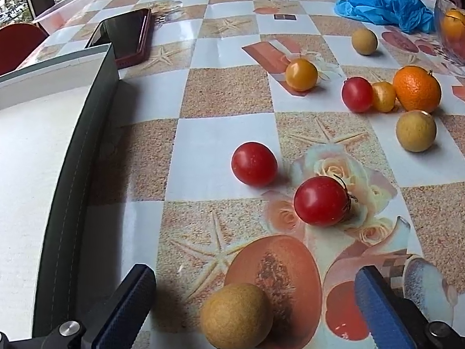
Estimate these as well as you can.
To pick up the red tomato near [252, 162], how wide is it across?
Answer:
about 2.3 centimetres
